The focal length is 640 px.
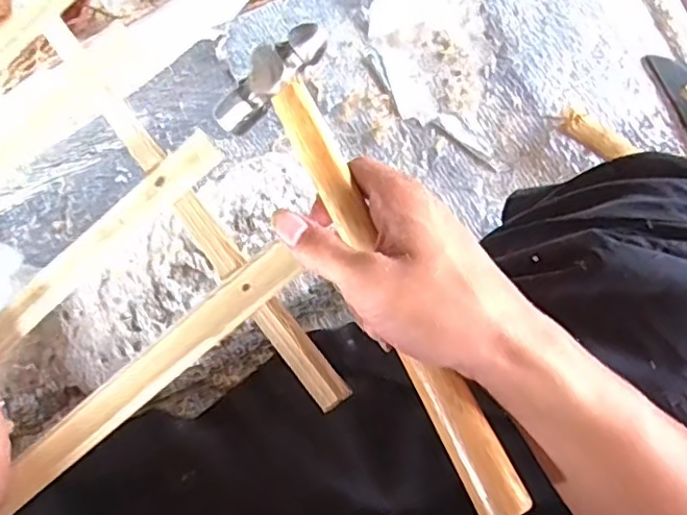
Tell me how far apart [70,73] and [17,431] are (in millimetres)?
805

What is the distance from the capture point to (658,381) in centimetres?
30.6

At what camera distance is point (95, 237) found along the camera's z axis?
402 millimetres

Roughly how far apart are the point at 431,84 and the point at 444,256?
32.4 cm

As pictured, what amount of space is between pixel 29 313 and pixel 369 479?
0.236 m

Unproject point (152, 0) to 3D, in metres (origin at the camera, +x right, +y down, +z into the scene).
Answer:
(-0.315, -0.425, 1.081)

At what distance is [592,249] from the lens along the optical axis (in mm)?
317

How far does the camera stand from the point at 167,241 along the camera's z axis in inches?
17.87

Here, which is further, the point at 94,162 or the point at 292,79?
the point at 94,162

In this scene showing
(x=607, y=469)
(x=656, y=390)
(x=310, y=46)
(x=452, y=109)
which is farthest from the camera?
(x=452, y=109)

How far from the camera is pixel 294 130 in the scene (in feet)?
1.135

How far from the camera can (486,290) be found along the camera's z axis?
283 millimetres

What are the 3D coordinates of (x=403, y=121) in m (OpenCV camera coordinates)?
(0.053, -0.119, 0.565)

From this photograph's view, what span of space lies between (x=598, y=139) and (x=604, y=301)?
0.251 m

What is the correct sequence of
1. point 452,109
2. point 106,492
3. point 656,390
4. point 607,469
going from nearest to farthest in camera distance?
point 607,469 → point 656,390 → point 106,492 → point 452,109

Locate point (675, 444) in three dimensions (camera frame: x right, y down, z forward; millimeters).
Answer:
(146, 83, 278)

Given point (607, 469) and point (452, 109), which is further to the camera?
point (452, 109)

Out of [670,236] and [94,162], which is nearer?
[670,236]

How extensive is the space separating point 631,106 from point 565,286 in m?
0.301

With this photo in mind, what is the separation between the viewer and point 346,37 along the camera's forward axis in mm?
587

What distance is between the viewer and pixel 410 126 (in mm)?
563

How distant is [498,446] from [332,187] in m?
0.152

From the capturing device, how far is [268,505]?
400mm
